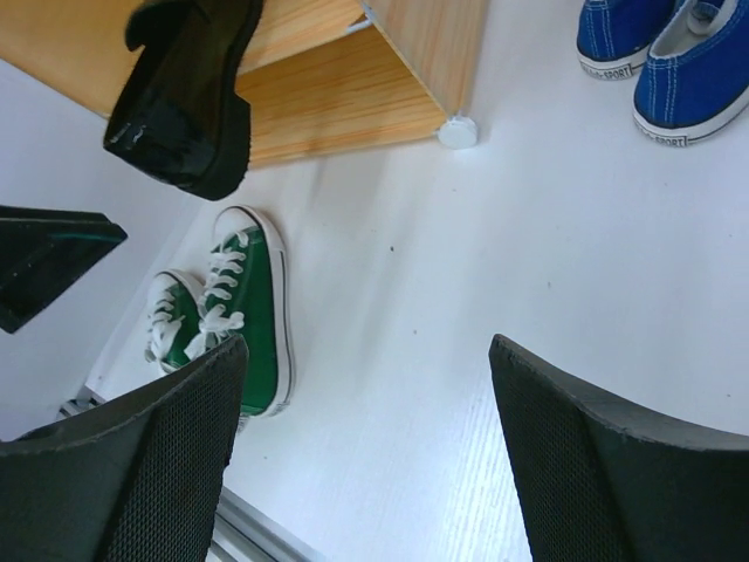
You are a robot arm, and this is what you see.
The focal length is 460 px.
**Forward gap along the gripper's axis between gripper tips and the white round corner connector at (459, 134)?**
approximately 294 mm

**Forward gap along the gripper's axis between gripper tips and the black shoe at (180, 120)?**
approximately 248 mm

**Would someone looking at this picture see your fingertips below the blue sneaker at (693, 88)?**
yes

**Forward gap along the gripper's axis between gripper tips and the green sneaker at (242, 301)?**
approximately 212 mm

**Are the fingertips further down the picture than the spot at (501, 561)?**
no

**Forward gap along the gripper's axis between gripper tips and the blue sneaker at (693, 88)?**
approximately 197 mm

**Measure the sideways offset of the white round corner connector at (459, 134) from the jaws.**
84 mm to the right

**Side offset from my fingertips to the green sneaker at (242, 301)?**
131 mm to the left

